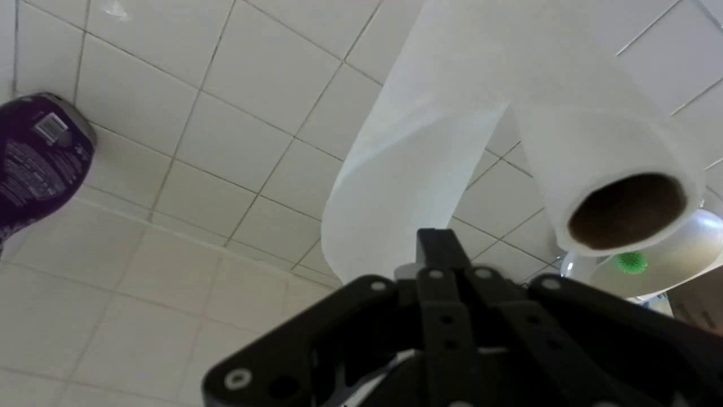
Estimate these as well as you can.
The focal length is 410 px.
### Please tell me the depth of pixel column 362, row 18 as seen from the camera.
38.4 cm

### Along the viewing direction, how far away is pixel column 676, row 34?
38.8 cm

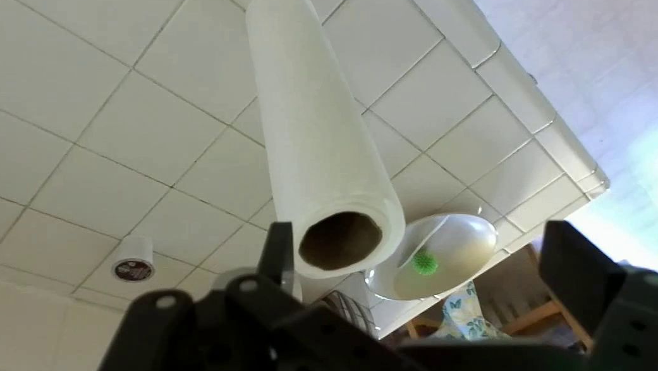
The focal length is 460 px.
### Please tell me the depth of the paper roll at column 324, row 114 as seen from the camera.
26.0 cm

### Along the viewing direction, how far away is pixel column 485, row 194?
67.3 cm

